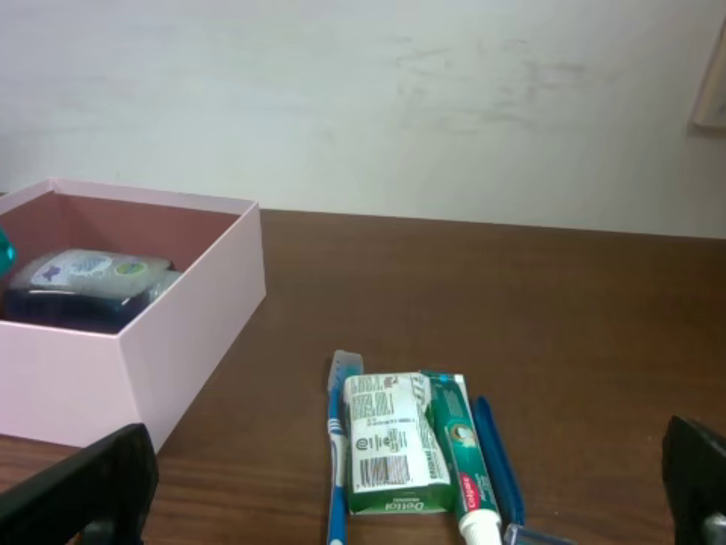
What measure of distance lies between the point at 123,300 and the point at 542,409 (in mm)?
312

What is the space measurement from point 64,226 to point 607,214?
59.6 centimetres

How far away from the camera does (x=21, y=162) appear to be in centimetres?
62.7

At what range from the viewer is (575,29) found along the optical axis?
504mm

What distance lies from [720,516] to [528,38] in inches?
21.39

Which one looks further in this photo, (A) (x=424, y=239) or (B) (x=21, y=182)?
(B) (x=21, y=182)

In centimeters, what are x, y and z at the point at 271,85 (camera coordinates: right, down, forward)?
(-10.2, -21.1, 55.9)

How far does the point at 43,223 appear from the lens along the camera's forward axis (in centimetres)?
42.6

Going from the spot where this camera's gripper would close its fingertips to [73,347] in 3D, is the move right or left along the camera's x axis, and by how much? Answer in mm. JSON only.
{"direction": "left", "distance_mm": 149}

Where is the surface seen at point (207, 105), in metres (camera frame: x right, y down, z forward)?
(-0.178, -0.193, 0.575)

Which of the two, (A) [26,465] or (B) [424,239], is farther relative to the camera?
(B) [424,239]

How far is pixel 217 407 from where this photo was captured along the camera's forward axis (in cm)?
33.4

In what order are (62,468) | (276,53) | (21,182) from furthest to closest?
(21,182), (276,53), (62,468)

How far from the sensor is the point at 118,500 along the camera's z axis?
7.8cm

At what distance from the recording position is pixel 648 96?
531mm

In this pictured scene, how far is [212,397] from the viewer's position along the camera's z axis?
0.342 metres

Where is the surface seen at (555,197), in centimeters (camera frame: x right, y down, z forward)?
(24.2, -9.4, 59.9)

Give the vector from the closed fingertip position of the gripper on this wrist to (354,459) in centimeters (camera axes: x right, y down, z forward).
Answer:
(-1.0, 6.6, 17.0)

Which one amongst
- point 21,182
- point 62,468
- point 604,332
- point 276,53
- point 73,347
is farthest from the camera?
point 21,182

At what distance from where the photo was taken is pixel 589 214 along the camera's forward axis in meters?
0.606

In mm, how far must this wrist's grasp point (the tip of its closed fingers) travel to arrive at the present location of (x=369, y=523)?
194

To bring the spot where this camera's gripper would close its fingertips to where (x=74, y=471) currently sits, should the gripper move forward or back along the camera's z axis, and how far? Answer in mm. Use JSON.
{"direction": "back", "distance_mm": 22}

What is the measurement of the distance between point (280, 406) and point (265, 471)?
0.052m

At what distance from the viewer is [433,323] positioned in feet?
1.401

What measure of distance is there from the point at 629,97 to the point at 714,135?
0.386 ft

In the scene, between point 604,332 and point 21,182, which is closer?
point 604,332

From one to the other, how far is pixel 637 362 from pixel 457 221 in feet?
0.962
